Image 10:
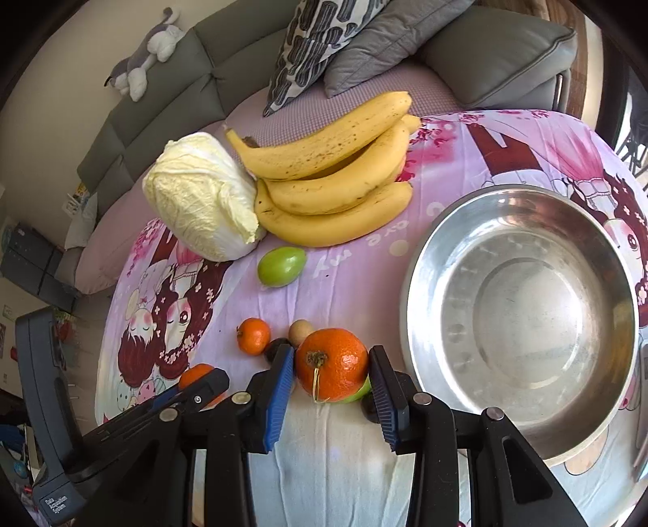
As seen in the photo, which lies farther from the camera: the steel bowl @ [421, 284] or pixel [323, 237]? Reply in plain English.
As for the steel bowl @ [421, 284] and pixel [323, 237], the farther away is pixel [323, 237].

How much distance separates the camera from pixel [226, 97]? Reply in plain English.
The depth at pixel [226, 97] is 737 mm.

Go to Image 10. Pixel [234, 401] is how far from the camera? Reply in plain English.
The camera's distance to pixel [234, 401] comes out to 76 mm.

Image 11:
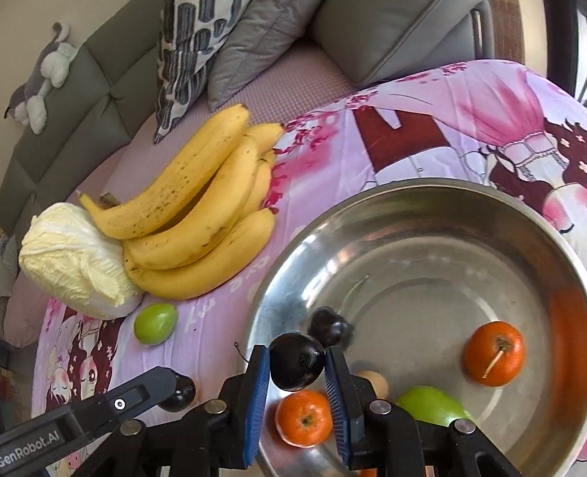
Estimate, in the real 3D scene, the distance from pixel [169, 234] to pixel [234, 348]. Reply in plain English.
A string stretched from pixel [169, 234] to pixel [234, 348] would measure 117 mm.

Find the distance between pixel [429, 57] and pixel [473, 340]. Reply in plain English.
The actual distance between pixel [429, 57] and pixel [473, 340] is close to 376 mm.

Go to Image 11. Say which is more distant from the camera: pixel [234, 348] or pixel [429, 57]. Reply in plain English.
For pixel [234, 348] versus pixel [429, 57], the deeper object is pixel [429, 57].

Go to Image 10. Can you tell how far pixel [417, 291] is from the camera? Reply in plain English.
From the lens, pixel [417, 291] is about 183 mm away.

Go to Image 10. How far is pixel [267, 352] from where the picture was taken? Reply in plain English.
In camera coordinates, pixel [267, 352] has a depth of 227 mm.

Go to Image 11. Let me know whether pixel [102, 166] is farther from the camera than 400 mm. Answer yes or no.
yes

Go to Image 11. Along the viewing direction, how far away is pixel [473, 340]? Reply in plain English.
The depth of pixel [473, 340] is 125 mm.

